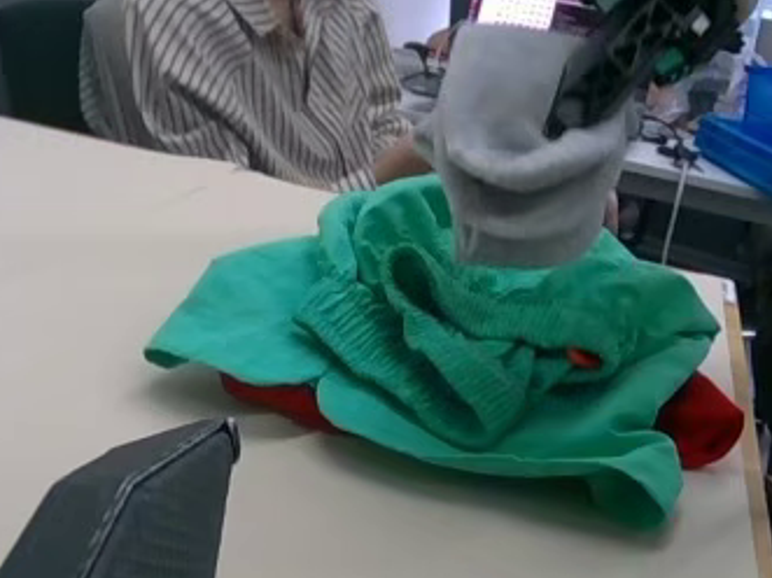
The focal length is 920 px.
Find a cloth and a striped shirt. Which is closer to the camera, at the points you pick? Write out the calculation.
Cloth: at (432, 355), depth ≈ 38.5 cm
Striped shirt: at (194, 71), depth ≈ 91.1 cm
Compare the depths: 38.5 < 91.1
Closer: cloth
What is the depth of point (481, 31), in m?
0.345
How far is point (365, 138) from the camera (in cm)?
105.8
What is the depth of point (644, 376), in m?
0.396
